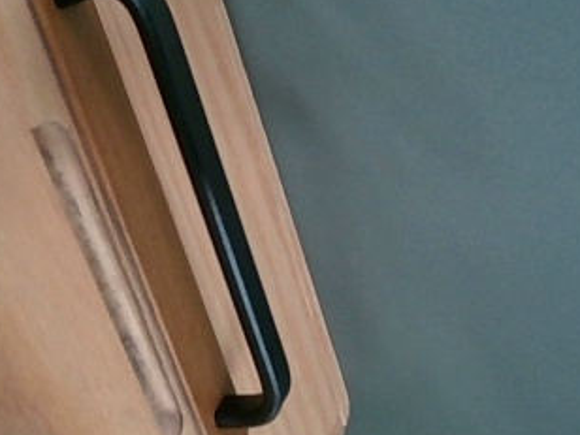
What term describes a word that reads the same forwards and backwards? A palindrome.
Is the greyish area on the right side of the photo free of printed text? Yes, it is.
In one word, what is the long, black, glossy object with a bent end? Handle
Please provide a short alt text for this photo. A close-up of a black handle on light wooden furniture beside a plain grey-green surface.
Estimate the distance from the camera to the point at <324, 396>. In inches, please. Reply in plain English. Roughly 15.1 in from the viewpoint.
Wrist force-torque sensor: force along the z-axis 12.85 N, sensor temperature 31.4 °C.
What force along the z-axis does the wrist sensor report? The wrist sensor reports a force of 12.85 N along the z-axis.
